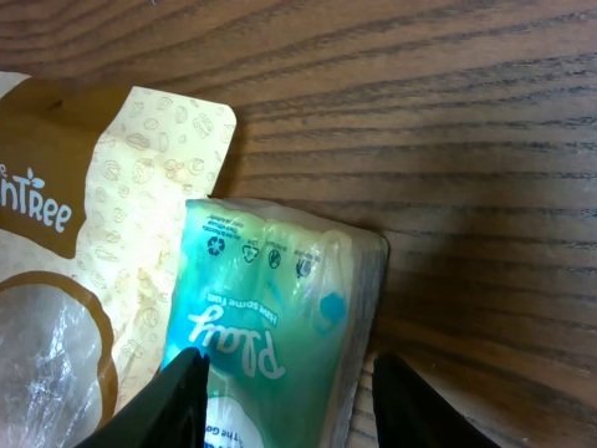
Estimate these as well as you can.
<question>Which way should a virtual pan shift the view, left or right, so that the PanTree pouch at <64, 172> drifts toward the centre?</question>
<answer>Left</answer>
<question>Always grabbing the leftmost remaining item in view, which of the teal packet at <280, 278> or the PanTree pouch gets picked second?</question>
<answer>The teal packet</answer>
